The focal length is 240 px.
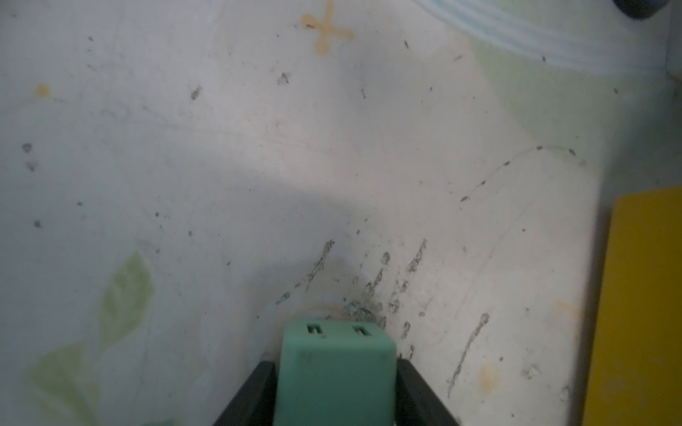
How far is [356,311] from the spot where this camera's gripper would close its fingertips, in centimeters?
2.1

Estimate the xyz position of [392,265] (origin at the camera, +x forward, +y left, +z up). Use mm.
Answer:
(108, -26, -17)

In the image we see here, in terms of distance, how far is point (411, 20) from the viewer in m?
0.116

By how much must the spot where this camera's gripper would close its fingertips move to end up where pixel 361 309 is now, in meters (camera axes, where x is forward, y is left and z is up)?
(0.010, -0.012, 0.016)

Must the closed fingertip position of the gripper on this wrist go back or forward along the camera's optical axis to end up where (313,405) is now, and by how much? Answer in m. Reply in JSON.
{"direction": "back", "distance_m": 0.020}

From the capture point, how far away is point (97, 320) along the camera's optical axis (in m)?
0.088

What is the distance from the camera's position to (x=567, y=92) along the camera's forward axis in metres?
0.130

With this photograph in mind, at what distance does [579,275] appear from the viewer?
125mm

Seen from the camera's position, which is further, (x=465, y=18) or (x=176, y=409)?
(x=465, y=18)

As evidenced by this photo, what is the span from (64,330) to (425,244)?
145 millimetres

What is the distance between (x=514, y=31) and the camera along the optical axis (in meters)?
0.125

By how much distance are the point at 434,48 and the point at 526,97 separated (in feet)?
0.181

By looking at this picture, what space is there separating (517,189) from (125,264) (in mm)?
178

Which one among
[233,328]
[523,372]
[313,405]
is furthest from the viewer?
[523,372]

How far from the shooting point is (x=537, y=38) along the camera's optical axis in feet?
0.419

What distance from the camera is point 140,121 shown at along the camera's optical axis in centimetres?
9.3

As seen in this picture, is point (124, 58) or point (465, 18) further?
point (465, 18)

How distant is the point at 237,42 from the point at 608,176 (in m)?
0.200

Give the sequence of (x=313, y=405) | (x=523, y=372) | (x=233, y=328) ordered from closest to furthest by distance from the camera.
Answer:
1. (x=313, y=405)
2. (x=233, y=328)
3. (x=523, y=372)

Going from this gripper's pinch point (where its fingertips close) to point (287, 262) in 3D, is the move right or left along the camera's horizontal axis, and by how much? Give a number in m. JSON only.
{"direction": "left", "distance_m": 0.020}

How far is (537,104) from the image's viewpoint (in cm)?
12.6

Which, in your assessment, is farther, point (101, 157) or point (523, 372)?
point (523, 372)

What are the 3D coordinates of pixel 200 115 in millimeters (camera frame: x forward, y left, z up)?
(97, 54, 42)

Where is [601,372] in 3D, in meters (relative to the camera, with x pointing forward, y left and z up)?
(0.111, -0.125, -0.064)

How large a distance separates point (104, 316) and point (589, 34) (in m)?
0.268

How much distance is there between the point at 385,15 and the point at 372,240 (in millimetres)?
101

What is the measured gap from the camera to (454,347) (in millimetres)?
112
